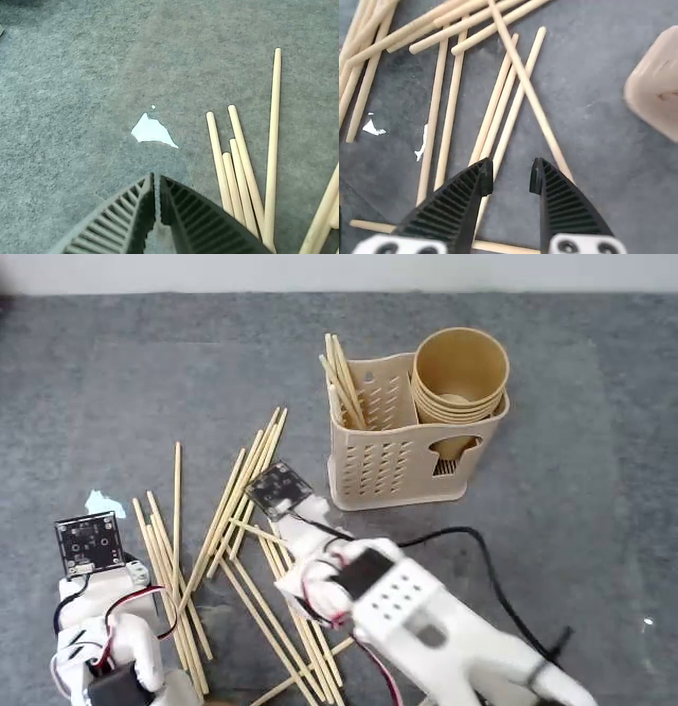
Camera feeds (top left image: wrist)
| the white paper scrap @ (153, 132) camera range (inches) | 9.5 |
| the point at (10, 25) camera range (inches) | 14.0 |
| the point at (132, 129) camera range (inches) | 9.7 |
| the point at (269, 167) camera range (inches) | 8.0 |
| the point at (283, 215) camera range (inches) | 7.4 |
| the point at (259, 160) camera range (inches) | 8.3 |
